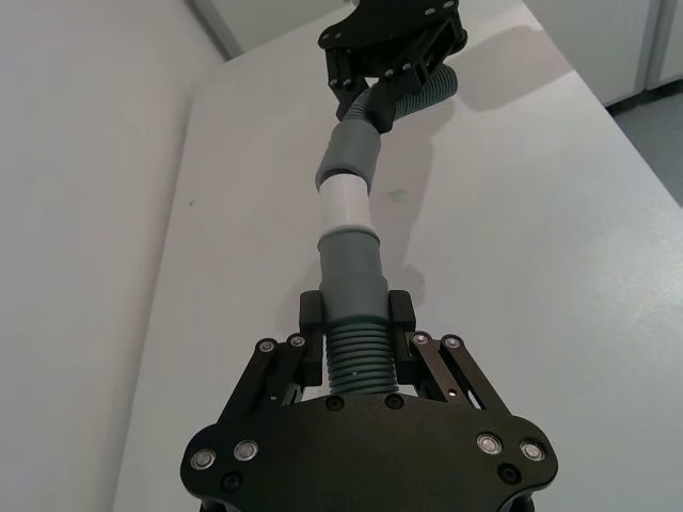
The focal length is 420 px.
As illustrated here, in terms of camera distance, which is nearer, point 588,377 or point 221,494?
point 221,494

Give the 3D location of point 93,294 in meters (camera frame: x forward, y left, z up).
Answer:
(0.449, 0.266, -0.040)

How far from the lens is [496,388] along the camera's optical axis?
0.300 metres

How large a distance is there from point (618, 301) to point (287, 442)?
1.015ft

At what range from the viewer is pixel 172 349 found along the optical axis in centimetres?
41.0

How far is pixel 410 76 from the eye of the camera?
0.220m

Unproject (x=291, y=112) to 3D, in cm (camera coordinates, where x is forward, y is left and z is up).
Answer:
(62.9, 7.3, 21.8)

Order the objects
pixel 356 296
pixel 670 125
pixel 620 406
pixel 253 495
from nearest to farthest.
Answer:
1. pixel 253 495
2. pixel 356 296
3. pixel 620 406
4. pixel 670 125

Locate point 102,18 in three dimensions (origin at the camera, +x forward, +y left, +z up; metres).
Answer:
(0.586, 0.335, 0.337)

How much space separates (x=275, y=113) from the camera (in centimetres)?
64.2

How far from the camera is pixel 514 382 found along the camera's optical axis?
299mm

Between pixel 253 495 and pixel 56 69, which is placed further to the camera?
pixel 56 69

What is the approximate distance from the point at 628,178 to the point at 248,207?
40.1cm

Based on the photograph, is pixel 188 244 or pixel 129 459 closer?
pixel 129 459

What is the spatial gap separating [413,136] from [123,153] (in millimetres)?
380

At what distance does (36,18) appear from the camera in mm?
474

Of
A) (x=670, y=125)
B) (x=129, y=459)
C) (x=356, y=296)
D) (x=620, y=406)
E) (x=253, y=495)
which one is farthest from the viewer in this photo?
(x=670, y=125)

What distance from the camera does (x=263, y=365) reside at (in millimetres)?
138

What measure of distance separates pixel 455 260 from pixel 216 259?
0.265 meters

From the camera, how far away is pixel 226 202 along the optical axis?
545 millimetres

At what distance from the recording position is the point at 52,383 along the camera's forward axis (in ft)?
1.236

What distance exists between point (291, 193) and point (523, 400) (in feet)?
1.119

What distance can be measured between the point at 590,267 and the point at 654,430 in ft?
0.414
